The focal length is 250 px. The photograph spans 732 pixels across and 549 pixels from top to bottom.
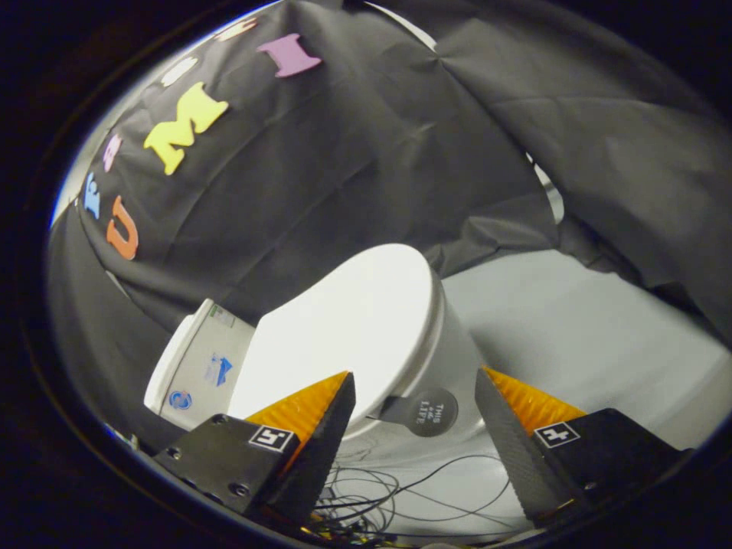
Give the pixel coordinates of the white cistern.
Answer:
(198,367)

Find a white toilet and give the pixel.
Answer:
(447, 335)

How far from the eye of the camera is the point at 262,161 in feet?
2.019

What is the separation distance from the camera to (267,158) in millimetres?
611

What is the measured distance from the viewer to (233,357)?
473 millimetres

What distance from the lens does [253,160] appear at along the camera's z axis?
61.3cm

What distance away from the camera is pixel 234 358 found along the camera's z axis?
0.472 m

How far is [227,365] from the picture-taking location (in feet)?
1.452

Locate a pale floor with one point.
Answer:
(586, 335)

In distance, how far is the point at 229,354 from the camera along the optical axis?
18.48 inches
